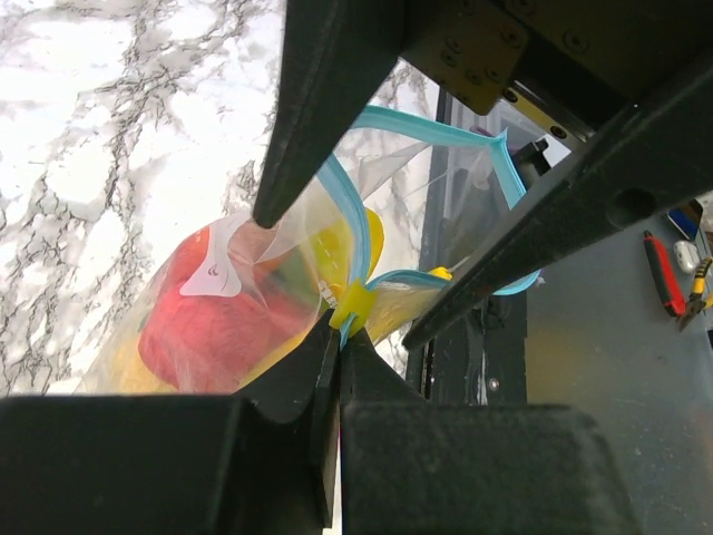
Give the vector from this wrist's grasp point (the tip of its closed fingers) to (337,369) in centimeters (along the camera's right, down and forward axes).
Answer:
(0.1, 0.4, -4.8)

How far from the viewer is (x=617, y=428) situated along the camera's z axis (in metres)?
0.522

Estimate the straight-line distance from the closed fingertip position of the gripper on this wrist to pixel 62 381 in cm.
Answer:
25.9

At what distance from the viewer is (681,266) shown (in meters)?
0.721

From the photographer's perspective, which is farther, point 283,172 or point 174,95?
point 174,95

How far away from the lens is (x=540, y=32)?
0.103m

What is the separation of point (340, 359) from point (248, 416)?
0.069 metres

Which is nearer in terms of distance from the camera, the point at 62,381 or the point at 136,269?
the point at 62,381

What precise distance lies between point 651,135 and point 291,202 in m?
0.102

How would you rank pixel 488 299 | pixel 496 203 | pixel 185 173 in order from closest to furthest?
1. pixel 185 173
2. pixel 488 299
3. pixel 496 203

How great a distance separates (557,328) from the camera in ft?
1.791

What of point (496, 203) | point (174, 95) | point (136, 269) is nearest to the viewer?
point (136, 269)

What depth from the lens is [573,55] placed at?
0.333 ft

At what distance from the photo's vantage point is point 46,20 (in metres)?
0.415

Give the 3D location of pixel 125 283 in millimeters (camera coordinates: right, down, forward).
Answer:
(-188, 9, 347)

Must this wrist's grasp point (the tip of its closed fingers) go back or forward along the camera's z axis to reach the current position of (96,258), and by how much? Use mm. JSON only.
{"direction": "forward", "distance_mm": 197}

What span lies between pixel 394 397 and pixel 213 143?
42.0 cm

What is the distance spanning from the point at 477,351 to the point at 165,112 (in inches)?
16.01

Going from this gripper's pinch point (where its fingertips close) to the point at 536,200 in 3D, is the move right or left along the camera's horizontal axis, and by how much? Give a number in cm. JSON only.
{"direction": "right", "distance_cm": 4.9}

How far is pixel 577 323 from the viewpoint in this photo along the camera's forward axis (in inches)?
22.28

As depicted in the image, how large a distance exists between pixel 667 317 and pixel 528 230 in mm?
714

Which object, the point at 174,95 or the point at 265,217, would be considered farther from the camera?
the point at 174,95

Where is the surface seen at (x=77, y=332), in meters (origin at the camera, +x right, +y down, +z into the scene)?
(-0.208, 0.044, 0.319)

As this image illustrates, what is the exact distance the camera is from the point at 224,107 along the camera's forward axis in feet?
1.525

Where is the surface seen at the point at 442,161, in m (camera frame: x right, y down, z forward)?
(0.112, -0.151, 0.588)

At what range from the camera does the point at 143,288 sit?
353 mm

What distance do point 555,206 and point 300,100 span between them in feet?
0.228
